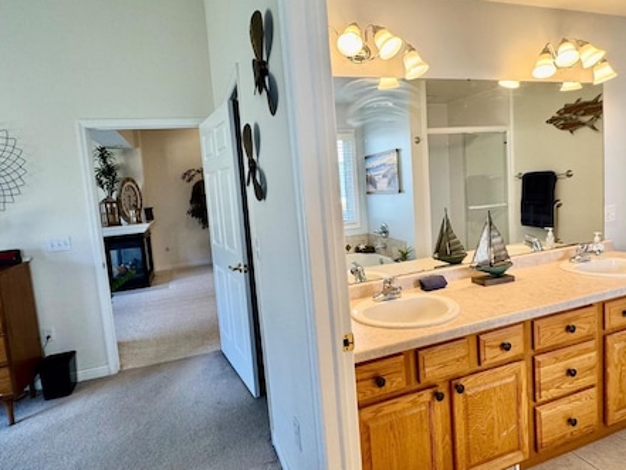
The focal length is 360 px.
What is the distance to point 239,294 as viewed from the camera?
2570mm

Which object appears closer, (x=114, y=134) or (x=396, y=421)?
(x=396, y=421)

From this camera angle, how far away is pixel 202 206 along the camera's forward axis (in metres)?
6.90

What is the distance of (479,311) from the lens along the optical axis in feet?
5.38

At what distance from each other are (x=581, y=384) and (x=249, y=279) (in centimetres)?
189

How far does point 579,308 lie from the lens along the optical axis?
1.76 m

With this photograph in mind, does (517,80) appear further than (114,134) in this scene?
No

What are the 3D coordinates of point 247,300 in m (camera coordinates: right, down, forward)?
(-0.44, 0.43, 2.44)

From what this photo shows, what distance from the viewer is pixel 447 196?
2.25 meters

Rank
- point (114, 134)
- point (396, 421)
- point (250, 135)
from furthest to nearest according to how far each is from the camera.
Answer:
point (114, 134), point (250, 135), point (396, 421)

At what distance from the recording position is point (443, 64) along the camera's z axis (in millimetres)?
2106

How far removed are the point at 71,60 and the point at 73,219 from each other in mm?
1227

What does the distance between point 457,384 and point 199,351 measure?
8.31 feet

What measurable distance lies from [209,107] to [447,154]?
1983 millimetres

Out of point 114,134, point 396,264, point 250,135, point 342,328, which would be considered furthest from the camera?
point 114,134

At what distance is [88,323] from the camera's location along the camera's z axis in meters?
2.98

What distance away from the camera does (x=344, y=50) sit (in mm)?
1839

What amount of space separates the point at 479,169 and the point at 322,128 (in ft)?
5.42

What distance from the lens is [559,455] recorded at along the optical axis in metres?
1.90

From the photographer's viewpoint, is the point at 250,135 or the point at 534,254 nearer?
the point at 250,135

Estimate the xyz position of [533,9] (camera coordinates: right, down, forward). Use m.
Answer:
(1.39, -1.43, 2.26)

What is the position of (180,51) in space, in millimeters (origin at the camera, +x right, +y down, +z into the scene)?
(-1096, -1523, 2935)

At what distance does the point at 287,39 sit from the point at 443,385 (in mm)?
1410
